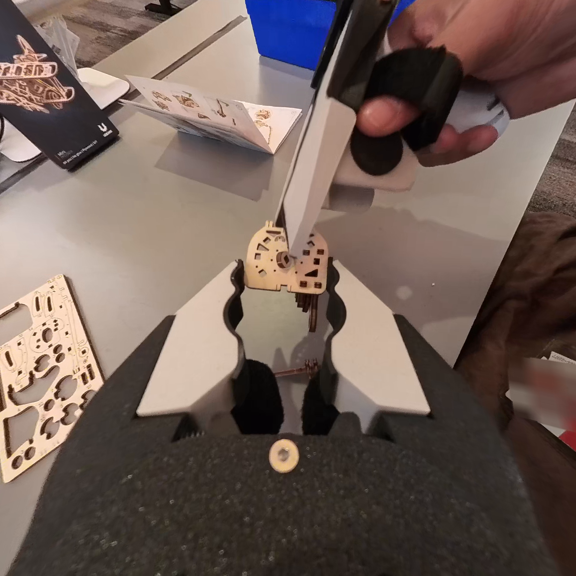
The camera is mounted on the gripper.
If I'm looking through this camera, how far away is the blue bin @ x=280, y=31 in cm? Digits only. -> 36.9
Of the two, the punched wooden sheet @ x=40, y=374 and the table @ x=156, y=218, which is closest to the camera? -> punched wooden sheet
Give me the direct distance from the blue bin @ x=280, y=31 to the black box @ x=46, y=84. In cm, please. Digits only. -> 32.5
What's the depth to the pale wooden model @ x=265, y=268 in cm? Digits only. -> 13.2
For this image, determine the depth of the black box @ x=46, y=84. In cm, please. Digits only. -> 29.3
the surface at x=294, y=355 further than 40cm from cam
(yes/no) -> No.
Figure out whether the surface at x=560, y=19 or the surface at x=115, y=31 is nearer the camera. -> surface at x=560, y=19
